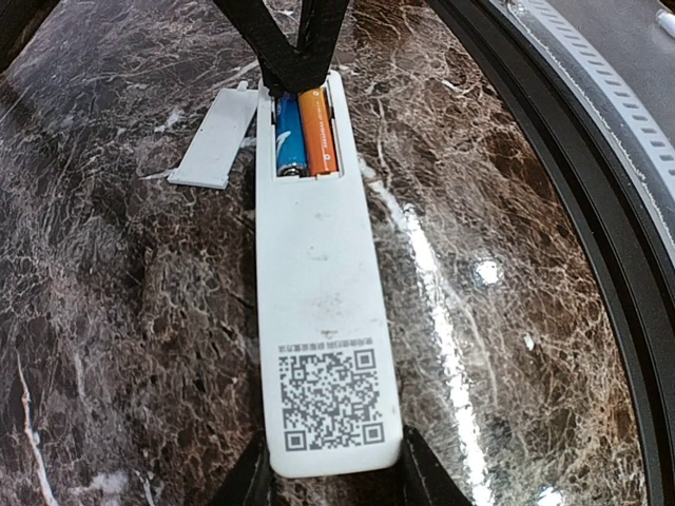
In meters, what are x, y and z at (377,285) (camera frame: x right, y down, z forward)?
(0.013, 0.008, 0.100)

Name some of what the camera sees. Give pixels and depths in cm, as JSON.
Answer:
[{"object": "blue battery", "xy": [290, 137], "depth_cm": 12.4}, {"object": "orange battery", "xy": [319, 132], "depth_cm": 12.3}, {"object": "desk", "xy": [127, 316], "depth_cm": 11.8}, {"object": "remote control", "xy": [322, 316], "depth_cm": 9.6}]

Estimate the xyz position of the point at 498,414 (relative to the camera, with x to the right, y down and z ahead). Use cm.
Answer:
(5.5, 5.2, 10.2)

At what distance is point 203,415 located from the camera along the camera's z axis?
0.340ft

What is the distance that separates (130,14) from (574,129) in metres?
0.34

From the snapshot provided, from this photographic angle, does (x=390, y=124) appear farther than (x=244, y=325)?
Yes

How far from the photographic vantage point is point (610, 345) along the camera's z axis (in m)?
0.11

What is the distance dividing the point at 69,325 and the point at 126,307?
1.13 inches

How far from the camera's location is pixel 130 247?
0.13 metres

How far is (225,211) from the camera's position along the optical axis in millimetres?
136

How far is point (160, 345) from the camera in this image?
11.4 centimetres

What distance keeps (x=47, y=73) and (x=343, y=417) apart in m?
0.31

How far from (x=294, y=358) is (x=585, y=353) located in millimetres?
107

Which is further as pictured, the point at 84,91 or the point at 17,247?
the point at 84,91

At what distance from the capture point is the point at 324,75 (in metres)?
0.13

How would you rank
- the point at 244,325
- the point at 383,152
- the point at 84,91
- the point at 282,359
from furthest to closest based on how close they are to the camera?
1. the point at 84,91
2. the point at 383,152
3. the point at 244,325
4. the point at 282,359

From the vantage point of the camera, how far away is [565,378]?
0.344 ft

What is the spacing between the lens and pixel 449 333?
114mm
